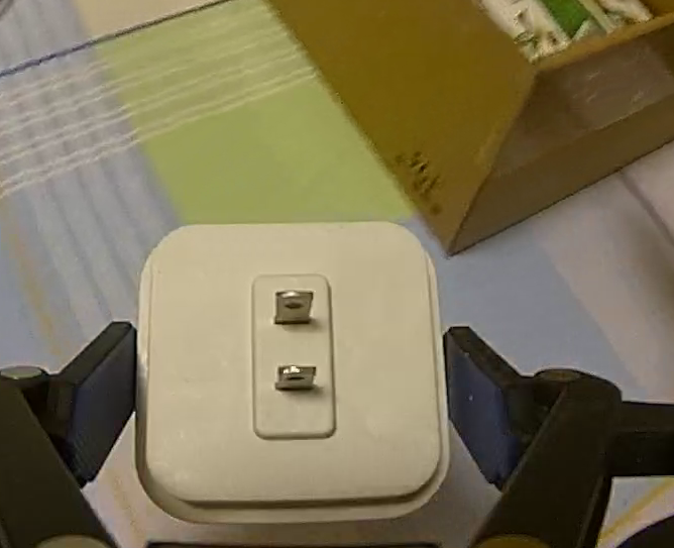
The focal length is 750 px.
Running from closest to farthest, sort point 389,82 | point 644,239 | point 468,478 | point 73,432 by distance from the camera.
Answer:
point 73,432
point 468,478
point 389,82
point 644,239

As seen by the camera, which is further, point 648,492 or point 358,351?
point 648,492

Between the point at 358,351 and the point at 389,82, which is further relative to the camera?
the point at 389,82

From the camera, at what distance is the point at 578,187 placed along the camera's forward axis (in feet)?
1.231

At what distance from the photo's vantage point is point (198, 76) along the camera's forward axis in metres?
0.387

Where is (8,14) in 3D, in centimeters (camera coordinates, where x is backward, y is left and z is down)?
(-38.8, 19.1, -14.6)

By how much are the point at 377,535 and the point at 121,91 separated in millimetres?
254

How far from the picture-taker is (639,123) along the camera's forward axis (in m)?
0.346

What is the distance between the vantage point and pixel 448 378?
0.458 feet

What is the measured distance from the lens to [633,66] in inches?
11.09

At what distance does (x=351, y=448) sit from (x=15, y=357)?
218 millimetres

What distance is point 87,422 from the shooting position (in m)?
0.113

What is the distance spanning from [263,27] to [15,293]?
205mm

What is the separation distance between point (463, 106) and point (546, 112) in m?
0.034

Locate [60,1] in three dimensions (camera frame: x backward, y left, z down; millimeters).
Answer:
(-398, 162, -156)

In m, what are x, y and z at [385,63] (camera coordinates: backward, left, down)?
(-0.329, -0.023, -0.094)

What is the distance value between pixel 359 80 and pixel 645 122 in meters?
0.147

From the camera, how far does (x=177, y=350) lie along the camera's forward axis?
137mm

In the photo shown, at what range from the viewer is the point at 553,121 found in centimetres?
28.5

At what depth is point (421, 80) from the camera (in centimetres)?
30.7

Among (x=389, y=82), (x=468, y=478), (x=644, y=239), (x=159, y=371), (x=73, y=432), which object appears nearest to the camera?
(x=73, y=432)

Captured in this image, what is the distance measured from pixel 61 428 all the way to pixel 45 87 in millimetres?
311

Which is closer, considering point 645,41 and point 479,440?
point 479,440
